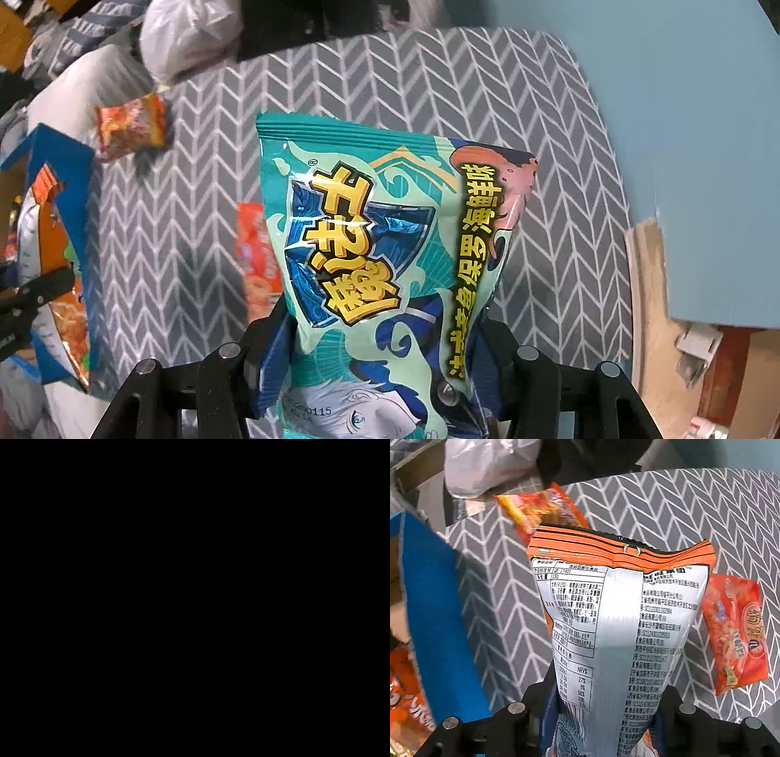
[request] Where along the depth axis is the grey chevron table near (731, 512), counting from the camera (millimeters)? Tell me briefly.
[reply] Maybe 277 mm.
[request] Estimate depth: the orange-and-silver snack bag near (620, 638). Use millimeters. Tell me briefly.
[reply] 72 mm.
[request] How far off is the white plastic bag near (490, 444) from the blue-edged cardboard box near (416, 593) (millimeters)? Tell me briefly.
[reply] Roughly 401 mm in a straight line.
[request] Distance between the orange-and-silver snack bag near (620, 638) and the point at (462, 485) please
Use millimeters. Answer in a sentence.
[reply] The distance is about 525 mm.
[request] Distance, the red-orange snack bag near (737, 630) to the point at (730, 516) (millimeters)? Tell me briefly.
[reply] Around 179 mm, point to point.
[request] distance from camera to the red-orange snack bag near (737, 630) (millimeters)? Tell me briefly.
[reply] Close to 214 mm.
